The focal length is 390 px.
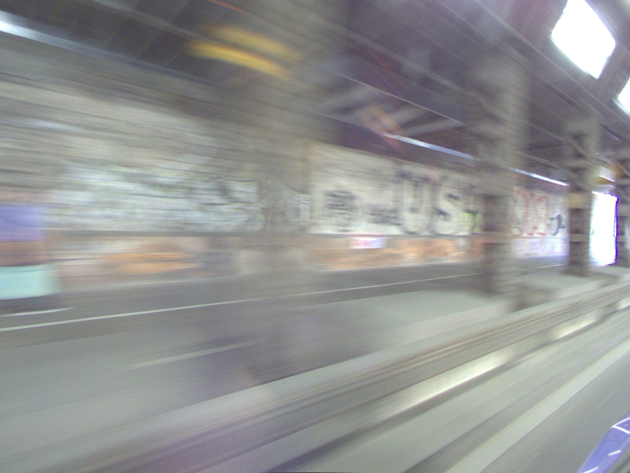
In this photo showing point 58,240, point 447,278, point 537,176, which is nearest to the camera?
point 58,240

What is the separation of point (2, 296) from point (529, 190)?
72.9ft

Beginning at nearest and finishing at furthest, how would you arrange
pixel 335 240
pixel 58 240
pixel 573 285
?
1. pixel 573 285
2. pixel 58 240
3. pixel 335 240

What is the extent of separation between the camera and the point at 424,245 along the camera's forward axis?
1435 cm

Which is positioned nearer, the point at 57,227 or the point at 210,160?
the point at 57,227

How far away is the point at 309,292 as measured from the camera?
7566 mm

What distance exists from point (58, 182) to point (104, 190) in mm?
767

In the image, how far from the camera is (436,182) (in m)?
14.9

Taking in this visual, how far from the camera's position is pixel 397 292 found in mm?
7943

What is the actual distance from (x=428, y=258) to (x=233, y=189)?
8358mm

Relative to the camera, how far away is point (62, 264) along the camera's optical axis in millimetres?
6948

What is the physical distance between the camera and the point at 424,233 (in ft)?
47.6

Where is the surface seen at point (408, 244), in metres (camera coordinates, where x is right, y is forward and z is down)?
(3.30, 13.72, 0.27)

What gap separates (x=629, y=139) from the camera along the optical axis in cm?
925

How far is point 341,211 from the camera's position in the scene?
11690 millimetres

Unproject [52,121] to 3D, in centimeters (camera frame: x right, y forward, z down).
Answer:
(-466, 688, -197)

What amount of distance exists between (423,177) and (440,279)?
17.7ft

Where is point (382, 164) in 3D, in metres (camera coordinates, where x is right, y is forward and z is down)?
(2.25, 12.88, -2.29)

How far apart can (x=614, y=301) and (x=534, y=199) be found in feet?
50.3

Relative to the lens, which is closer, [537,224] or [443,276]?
[443,276]

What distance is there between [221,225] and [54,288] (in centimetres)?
348

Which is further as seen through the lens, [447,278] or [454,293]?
[447,278]

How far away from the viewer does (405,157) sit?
1361 cm
